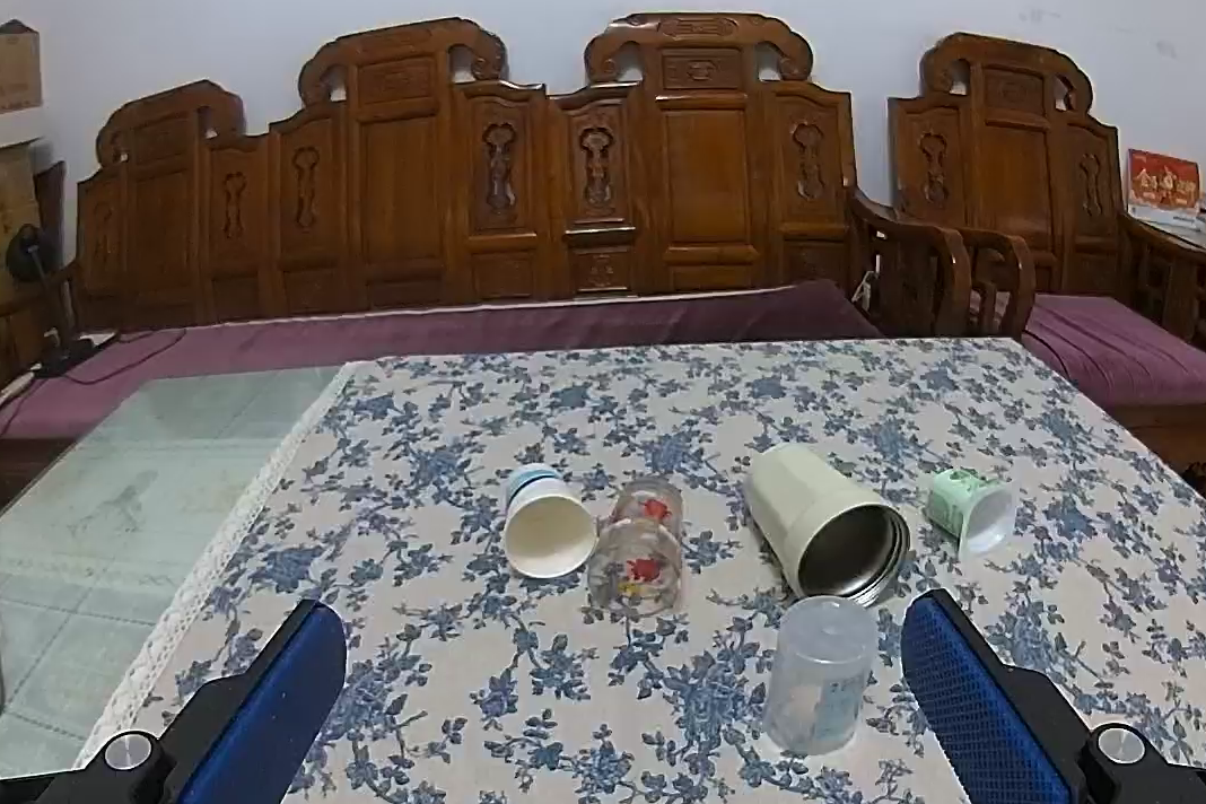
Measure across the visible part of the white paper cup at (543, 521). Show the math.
Real size ≈ 6.7 cm
Opposite edges: (504, 521), (594, 521)
Apparent size = 594 − 504 = 90 px
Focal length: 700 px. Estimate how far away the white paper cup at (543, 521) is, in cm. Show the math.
Depth = focal length × real size / apparent size = 700 × 6.7 / 90 = 52.1 cm
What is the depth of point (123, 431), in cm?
78.3
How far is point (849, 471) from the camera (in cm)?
64.3
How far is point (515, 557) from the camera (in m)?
0.511
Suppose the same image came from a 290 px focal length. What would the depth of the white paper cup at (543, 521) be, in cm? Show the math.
Depth = focal length × real size / apparent size = 290 × 6.7 / 90 = 21.6 cm
